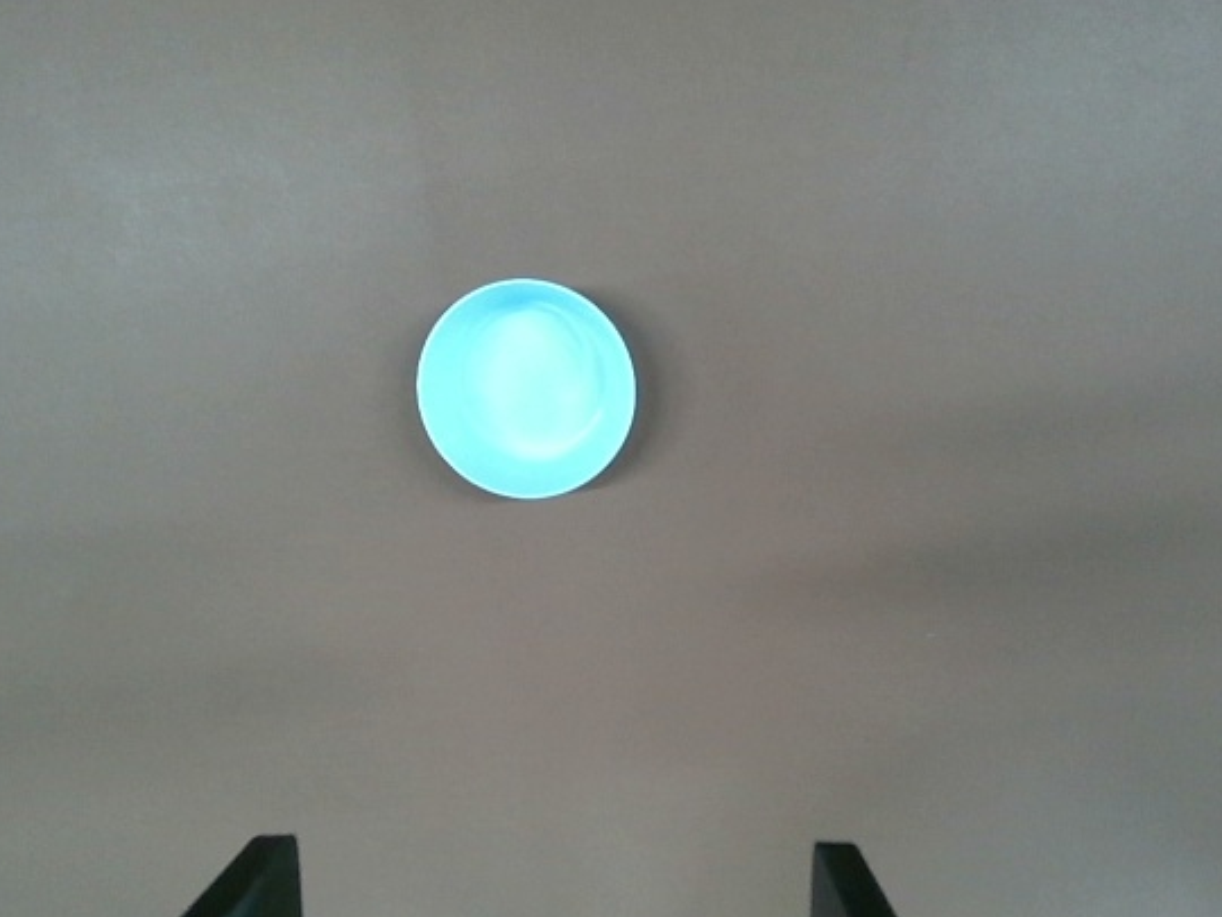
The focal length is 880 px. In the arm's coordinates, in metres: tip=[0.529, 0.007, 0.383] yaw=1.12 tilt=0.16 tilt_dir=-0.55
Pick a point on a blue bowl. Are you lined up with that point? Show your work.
Blue bowl: pixel (528, 379)
Going straight down, the gripper lands at: (607, 465)
Gap right in the image ≈ -0.045 m
Gap up in the image ≈ 0.052 m
Image right, in the arm's axes = (cos(yaw), sin(yaw)) = (cos(1.12), sin(1.12)) = (0.436, 0.900)
Image up, in the arm's axes = (-sin(yaw), cos(yaw)) = (-0.900, 0.436)
Move = gap right · image right + gap up · image up = -0.045 · (0.436, 0.900) + 0.052 · (-0.900, 0.436) = (-0.066, -0.018) m
Goal = tip + move = (0.529, 0.007) + (-0.066, -0.018) = (0.463, -0.011) m
Distance to move = √((-0.066)² + (-0.018)²) = 0.068 m
Lined up (within 0.02 m)? 0.068 ≥ 0.02, so no
